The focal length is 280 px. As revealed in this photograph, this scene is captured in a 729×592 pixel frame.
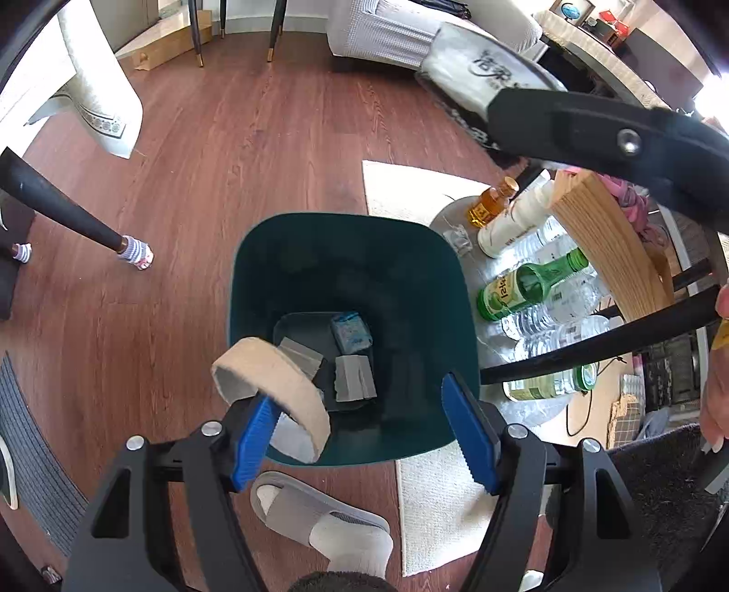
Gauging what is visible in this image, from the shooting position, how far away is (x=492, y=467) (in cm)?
6.4

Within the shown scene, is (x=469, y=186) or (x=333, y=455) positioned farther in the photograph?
(x=469, y=186)

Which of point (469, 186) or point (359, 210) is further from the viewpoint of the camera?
point (469, 186)

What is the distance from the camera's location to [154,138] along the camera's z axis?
542 millimetres

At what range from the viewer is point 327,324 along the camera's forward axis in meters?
0.513

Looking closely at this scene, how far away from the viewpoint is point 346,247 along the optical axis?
316 millimetres

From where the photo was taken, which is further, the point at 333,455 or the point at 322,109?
the point at 322,109

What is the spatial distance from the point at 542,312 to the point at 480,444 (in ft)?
1.236

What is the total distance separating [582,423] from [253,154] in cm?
121.8

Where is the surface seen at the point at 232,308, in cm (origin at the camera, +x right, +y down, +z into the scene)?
(-10.4, 0.6, 20.9)

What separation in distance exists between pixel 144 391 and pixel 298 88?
38.08 inches

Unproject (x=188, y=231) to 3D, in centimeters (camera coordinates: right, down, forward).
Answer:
(-37.0, -15.0, 50.1)

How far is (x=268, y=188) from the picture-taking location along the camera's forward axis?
576 mm

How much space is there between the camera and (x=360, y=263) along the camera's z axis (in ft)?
1.169

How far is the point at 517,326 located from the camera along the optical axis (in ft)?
1.467

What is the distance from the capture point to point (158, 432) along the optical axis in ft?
1.225

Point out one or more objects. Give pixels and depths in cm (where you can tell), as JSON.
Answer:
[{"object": "blue-white packet", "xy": [349, 333], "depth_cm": 49.8}, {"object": "dark green trash bin", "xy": [410, 283], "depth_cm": 36.9}, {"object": "socked table leg", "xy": [132, 253], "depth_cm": 39.7}, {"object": "amber bottle", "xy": [495, 201], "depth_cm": 43.8}, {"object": "green bottle", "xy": [533, 283], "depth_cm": 34.9}, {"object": "cardboard tape ring", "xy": [274, 392]}]

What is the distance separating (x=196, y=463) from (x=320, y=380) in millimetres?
427
